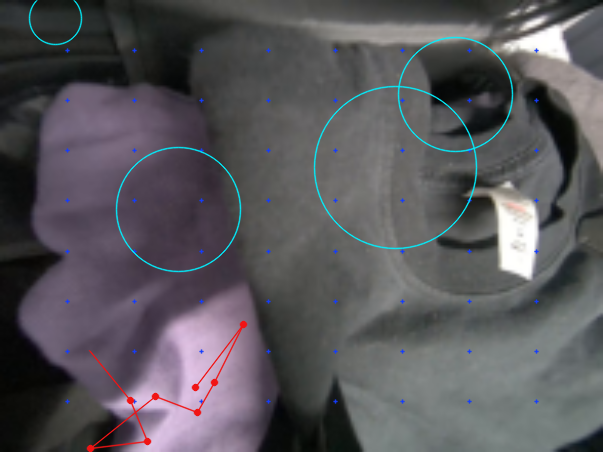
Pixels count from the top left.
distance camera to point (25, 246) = 3.3in
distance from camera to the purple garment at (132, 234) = 3.8in
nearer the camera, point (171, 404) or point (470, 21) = point (171, 404)
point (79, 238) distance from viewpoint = 3.5in
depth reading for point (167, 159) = 4.0in
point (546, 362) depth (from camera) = 5.5in
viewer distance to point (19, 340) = 3.3in
